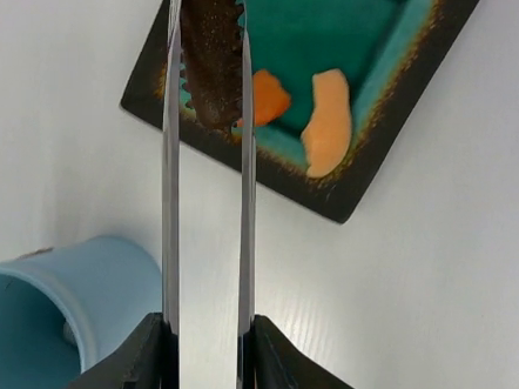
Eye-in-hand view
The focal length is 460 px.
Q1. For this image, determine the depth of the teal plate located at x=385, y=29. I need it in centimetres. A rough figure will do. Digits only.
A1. 33

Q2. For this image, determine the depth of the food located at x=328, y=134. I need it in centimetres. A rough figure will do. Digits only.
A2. 34

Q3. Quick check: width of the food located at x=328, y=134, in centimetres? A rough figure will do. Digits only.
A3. 3

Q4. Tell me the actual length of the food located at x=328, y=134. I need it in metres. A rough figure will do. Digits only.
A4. 0.08

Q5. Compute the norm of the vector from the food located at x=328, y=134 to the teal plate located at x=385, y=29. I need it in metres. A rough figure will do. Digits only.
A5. 0.08

